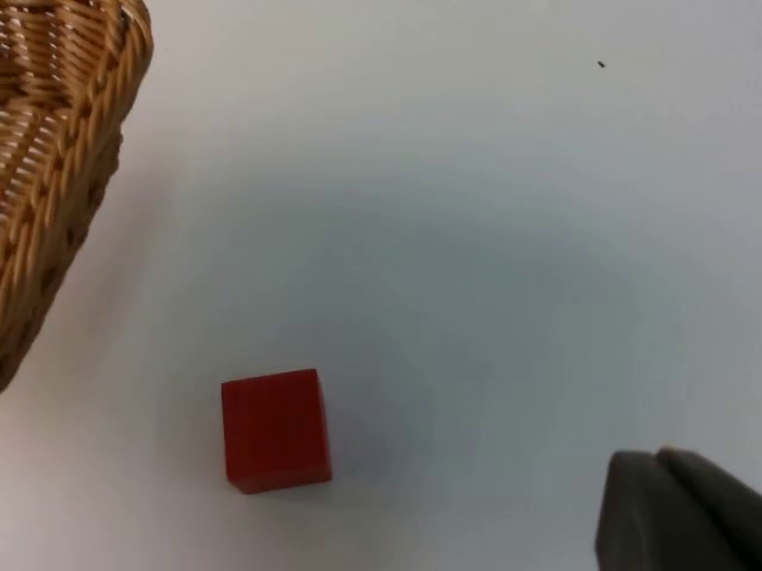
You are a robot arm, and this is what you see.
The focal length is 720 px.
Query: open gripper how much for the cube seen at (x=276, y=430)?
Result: The cube seen at (x=276, y=430): about 2.0 in.
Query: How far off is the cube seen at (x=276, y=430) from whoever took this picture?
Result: Looks like 14.1 in.
